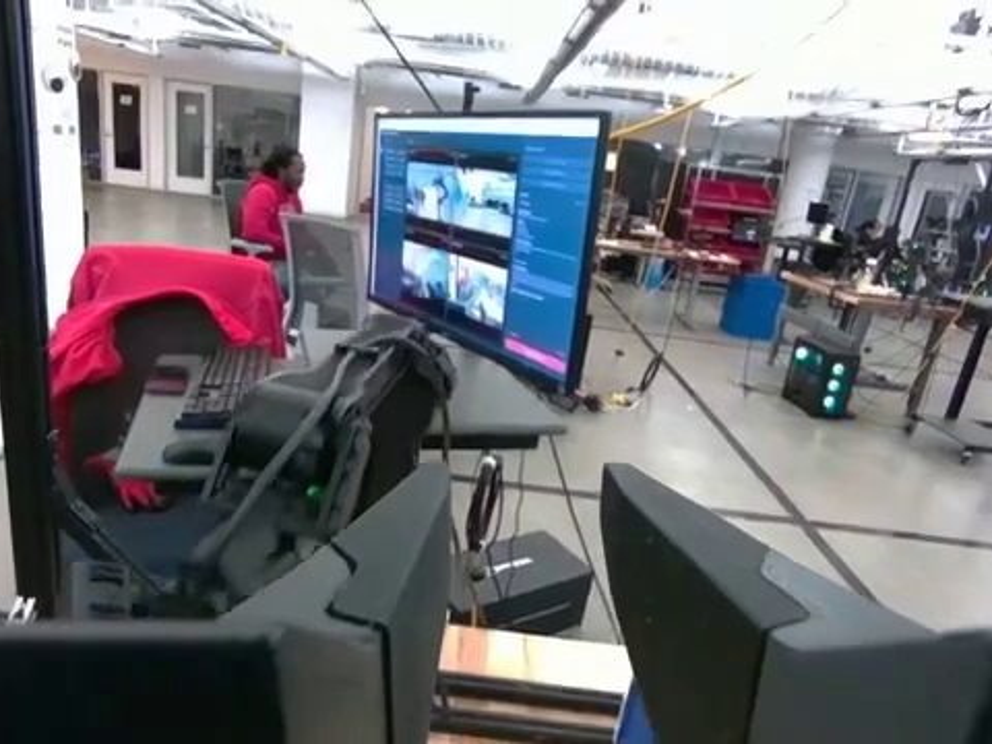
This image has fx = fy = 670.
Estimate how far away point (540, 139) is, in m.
1.040
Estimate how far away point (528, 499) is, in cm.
316.3
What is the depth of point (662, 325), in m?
6.458
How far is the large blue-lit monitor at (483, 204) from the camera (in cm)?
118.3
